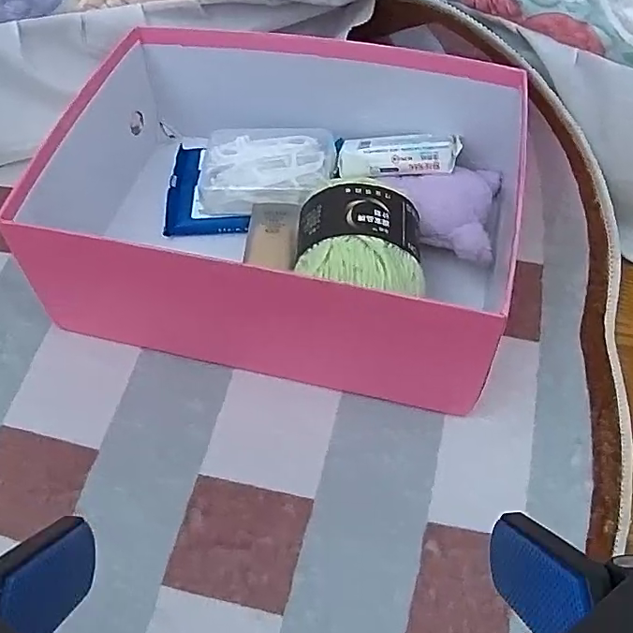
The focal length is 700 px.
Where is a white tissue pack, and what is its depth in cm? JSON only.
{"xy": [398, 155], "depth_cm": 45.0}
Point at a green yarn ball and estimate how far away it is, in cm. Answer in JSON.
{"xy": [360, 252], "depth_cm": 38.3}
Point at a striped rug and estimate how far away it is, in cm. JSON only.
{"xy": [206, 542], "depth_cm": 37.3}
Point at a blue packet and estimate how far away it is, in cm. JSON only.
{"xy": [192, 205], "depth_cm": 48.5}
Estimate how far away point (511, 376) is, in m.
0.42
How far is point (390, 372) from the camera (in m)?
0.38
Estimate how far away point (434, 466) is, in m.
0.39
